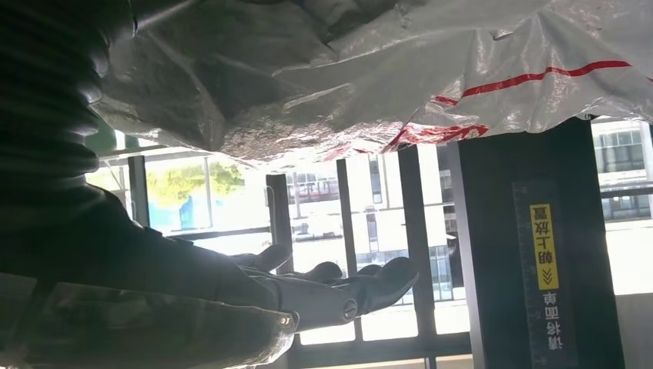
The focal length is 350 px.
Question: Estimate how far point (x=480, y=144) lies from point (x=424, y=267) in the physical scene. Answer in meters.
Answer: Around 0.902 meters

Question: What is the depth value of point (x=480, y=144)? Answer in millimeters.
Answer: Around 328 millimeters

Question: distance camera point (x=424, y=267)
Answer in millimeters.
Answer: Around 1153 millimeters

